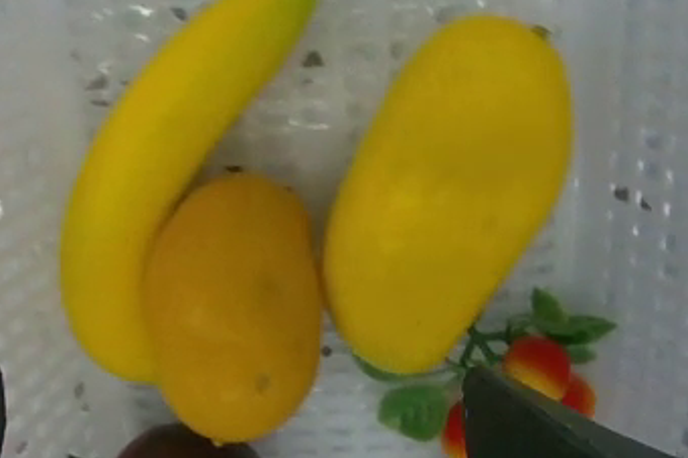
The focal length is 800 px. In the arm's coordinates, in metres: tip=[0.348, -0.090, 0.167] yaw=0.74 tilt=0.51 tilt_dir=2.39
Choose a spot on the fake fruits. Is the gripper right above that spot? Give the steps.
Fake fruits: pixel (446, 195)
Where the gripper would land: (249, 217)
Gap right in the image ≈ 0.057 m
Gap up in the image ≈ 0.013 m
Image right, in the arm's axes = (cos(yaw), sin(yaw)) = (cos(0.74), sin(0.74)) = (0.738, 0.674)
Image up, in the arm's axes = (-sin(yaw), cos(yaw)) = (-0.674, 0.738)
Move = gap right × image right + gap up × image up = 0.057 × (0.738, 0.674) + 0.013 × (-0.674, 0.738) = (0.033, 0.048) m
New position = tip + move = (0.348, -0.090) + (0.033, 0.048) = (0.381, -0.042) m
Length of the move = √(0.033² + 0.048²) = 0.058 m
Lined up (within 0.02 m)? 0.058 ≥ 0.02, so no
